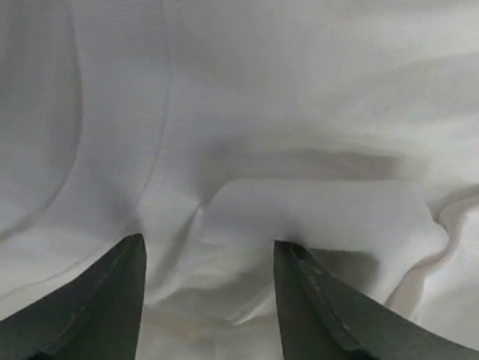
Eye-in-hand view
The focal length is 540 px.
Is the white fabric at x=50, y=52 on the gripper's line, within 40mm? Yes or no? no
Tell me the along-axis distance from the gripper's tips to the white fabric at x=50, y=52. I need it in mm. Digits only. 10
